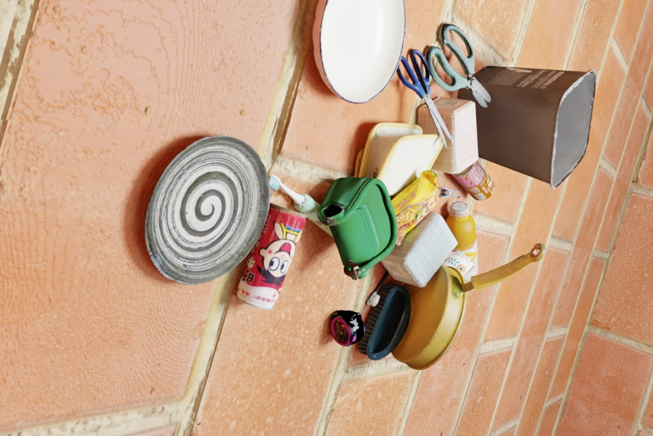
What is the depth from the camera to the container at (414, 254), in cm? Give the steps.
Edge pixels: (446, 223), (393, 279)
True size across the line of sight ≈ 13.7 cm
Size in the image = √((446 − 393)² + (279 − 223)²) = 77 px
Focal length ≈ 620 px
Depth = focal length × true size ÷ size in the image = 620 × 13.7 ÷ 77 = 110.3 cm
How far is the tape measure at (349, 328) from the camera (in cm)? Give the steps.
Edge pixels: (346, 310), (346, 346)
True size across the line of sight ≈ 5.9 cm
Size in the image = 346 − 310 = 36 px
Depth = focal length × true size ÷ size in the image = 620 × 5.9 ÷ 36 = 101.6 cm
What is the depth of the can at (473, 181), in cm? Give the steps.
Edge pixels: (465, 169), (487, 198)
True size across the line of sight ≈ 7.5 cm
Size in the image = √((487 − 465)² + (198 − 169)²) = 36 px
Depth = focal length × true size ÷ size in the image = 620 × 7.5 ÷ 36 = 129.2 cm
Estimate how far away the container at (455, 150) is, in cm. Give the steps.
Edge pixels: (447, 97), (448, 173)
True size across the line of sight ≈ 13.6 cm
Size in the image = √((448 − 447)² + (173 − 97)²) = 76 px
Depth = focal length × true size ÷ size in the image = 620 × 13.6 ÷ 76 = 110.9 cm
